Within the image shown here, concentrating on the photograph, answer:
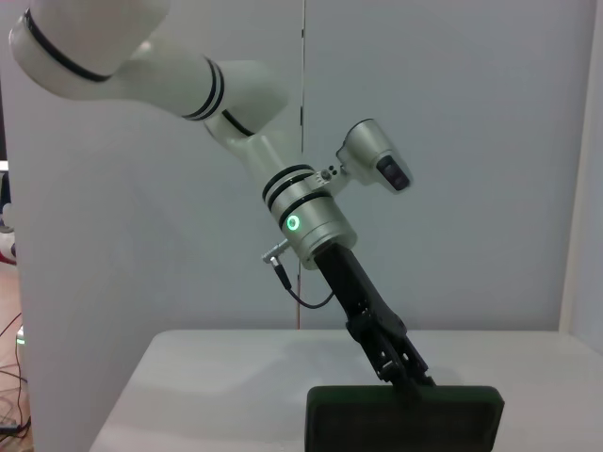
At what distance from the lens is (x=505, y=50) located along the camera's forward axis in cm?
73.4

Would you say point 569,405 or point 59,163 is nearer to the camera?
point 569,405

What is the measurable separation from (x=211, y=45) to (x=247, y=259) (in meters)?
0.278

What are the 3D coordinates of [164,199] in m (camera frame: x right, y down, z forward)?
(-0.189, -0.037, 0.752)

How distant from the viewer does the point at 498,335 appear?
2.487ft

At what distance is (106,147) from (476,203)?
48.7 cm

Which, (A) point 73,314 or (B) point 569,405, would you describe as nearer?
(B) point 569,405

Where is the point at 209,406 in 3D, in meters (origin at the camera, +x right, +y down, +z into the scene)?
(-0.097, 0.176, 0.564)

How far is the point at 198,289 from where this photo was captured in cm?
77.3

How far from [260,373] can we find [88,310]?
290 mm

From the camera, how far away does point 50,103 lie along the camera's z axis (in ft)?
2.375

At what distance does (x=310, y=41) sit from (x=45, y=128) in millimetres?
352

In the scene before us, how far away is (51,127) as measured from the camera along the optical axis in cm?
72.9

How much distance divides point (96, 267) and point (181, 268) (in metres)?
0.111

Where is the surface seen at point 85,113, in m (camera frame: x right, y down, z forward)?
(-0.282, -0.145, 0.728)

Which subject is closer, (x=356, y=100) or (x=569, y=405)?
(x=569, y=405)

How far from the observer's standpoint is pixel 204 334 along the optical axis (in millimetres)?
743

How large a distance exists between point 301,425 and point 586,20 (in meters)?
0.611

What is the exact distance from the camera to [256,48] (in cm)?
71.6

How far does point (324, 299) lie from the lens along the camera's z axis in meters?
0.767

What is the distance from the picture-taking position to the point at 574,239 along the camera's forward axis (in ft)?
2.505
